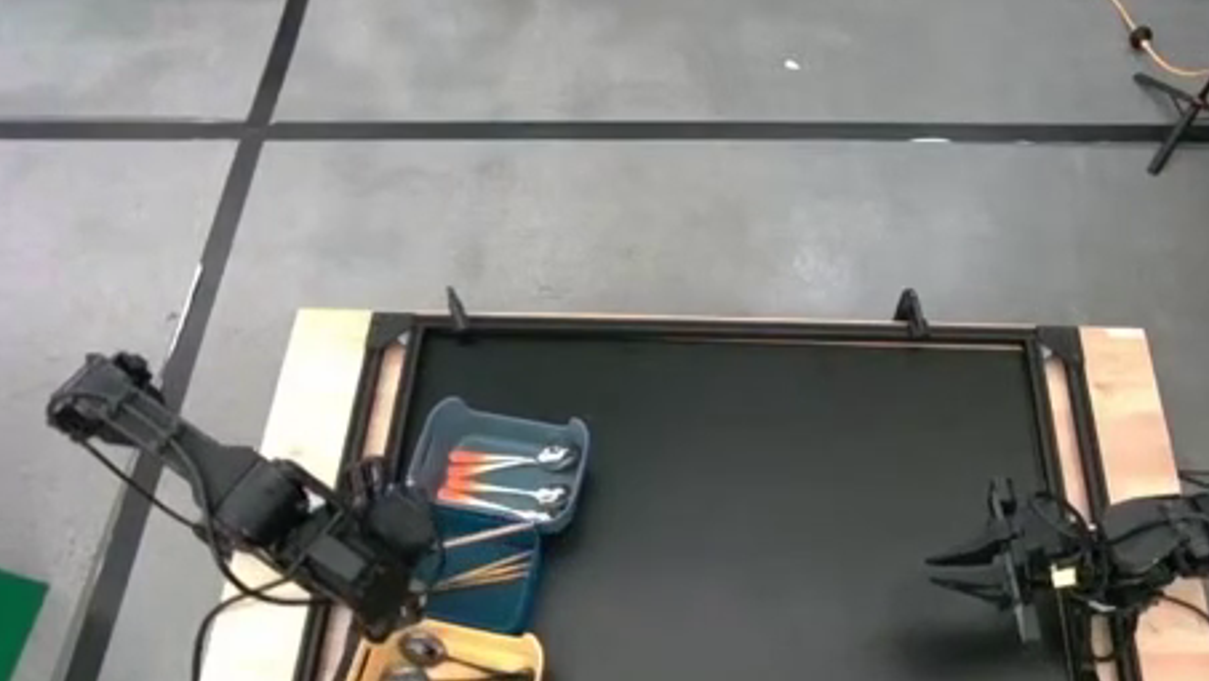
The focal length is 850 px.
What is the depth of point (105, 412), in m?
0.726
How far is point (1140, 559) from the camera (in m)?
0.752
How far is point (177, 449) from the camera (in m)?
0.716
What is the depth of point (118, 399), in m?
0.731
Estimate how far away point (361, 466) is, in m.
0.875
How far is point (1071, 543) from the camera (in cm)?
83.8
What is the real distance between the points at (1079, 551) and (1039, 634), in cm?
9.8
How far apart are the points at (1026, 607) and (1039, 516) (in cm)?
8.8
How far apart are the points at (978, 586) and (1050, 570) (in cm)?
8.5
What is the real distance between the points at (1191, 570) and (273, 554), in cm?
84.4
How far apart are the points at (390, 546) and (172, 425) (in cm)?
21.1
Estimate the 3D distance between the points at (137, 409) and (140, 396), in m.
0.013
